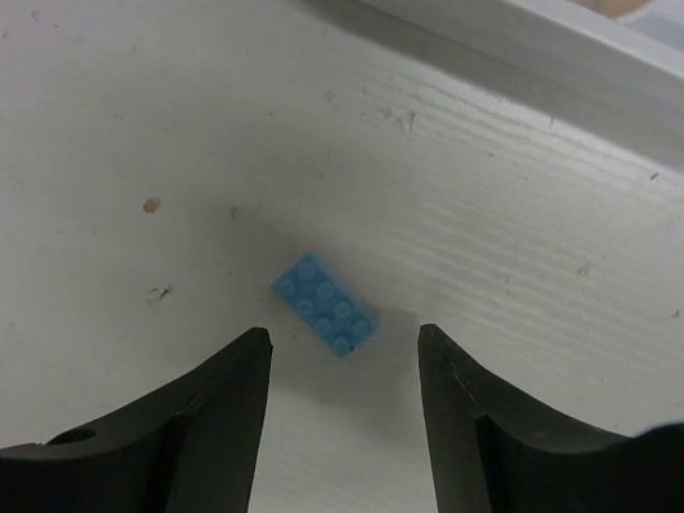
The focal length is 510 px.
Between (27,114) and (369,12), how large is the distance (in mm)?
100

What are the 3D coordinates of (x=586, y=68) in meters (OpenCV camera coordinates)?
(0.055, -0.042, 0.114)

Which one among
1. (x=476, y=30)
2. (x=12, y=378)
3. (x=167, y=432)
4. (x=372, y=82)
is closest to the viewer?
(x=167, y=432)

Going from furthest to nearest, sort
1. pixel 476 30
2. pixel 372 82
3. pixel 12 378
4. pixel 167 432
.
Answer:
1. pixel 12 378
2. pixel 372 82
3. pixel 476 30
4. pixel 167 432

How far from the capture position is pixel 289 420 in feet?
0.545

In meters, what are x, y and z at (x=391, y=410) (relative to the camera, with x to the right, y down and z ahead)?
(0.016, 0.050, 0.163)

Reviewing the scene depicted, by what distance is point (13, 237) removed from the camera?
0.515 feet

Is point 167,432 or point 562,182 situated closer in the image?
point 167,432

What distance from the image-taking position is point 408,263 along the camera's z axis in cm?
15.2

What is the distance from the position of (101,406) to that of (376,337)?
93mm

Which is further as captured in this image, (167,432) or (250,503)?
(250,503)

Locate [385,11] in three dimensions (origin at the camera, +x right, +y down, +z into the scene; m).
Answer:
(0.011, -0.064, 0.135)

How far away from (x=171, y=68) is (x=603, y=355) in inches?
6.03

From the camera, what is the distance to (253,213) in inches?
5.95

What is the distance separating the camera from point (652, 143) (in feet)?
0.460

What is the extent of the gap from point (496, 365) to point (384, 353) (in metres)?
0.036

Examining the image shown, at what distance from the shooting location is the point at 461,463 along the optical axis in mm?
83

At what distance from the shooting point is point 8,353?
166mm

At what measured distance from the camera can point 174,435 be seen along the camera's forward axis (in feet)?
0.246

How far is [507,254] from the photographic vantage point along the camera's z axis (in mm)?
150

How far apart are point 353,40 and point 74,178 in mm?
89

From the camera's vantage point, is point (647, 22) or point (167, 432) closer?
point (167, 432)

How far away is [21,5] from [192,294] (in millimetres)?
91
